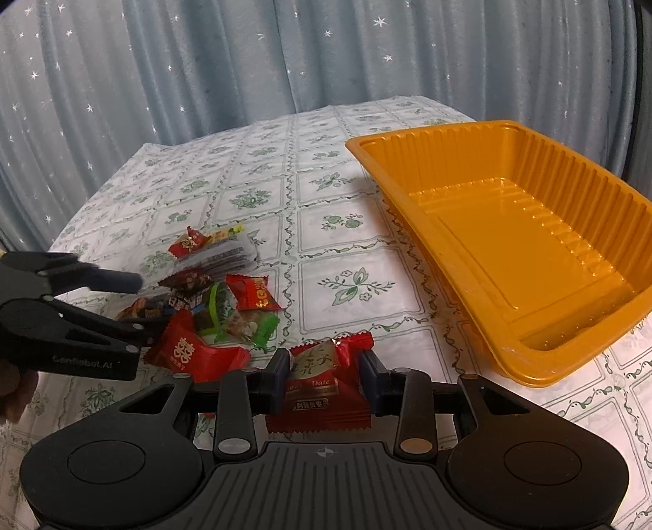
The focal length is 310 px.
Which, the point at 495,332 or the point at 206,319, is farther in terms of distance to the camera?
the point at 206,319

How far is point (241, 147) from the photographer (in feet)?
1.80

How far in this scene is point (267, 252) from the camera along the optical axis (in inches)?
11.08

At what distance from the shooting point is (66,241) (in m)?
0.42

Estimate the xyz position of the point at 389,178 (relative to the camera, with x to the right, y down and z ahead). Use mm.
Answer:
(45, -62, 213)

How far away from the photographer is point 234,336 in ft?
0.65

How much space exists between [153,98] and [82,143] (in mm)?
289

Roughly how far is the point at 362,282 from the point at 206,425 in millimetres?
147

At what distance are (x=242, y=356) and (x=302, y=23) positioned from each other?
0.77m

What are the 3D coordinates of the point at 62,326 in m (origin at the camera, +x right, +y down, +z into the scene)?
(-0.136, 0.029, 0.115)

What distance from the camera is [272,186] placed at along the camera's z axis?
0.38 meters

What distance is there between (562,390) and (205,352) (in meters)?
0.21

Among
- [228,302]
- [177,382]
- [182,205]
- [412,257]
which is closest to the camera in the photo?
[177,382]

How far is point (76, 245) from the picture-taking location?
397mm

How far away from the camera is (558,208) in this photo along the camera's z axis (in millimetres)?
246

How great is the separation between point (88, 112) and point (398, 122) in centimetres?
86.0

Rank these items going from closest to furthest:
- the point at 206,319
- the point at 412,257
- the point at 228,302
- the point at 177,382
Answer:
the point at 177,382 → the point at 206,319 → the point at 228,302 → the point at 412,257

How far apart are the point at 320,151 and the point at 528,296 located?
0.36m

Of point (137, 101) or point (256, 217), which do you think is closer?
point (256, 217)

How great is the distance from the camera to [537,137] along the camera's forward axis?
0.26 m

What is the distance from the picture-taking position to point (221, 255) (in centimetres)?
25.9

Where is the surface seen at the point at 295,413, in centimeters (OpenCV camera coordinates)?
(-1.2, 6.1, 11.7)

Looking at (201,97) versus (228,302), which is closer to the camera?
(228,302)
